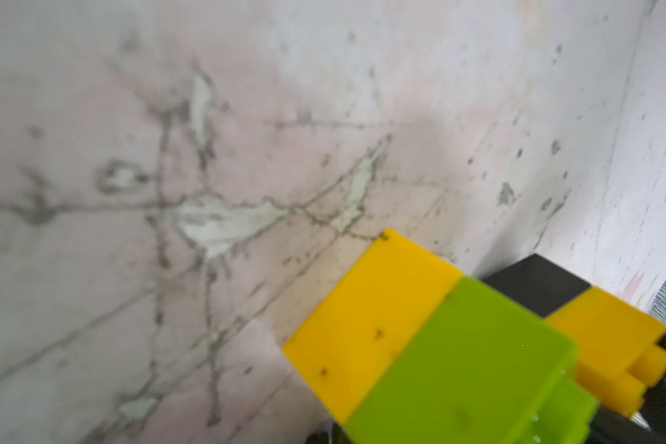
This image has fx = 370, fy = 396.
the yellow brick at column 363, row 324 maximum length (inches) ... 1.2
depth to the lime green brick at column 474, row 396 (inches) ... 2.1
distance from camera to the yellow brick at column 363, row 324 (inches) ... 2.6
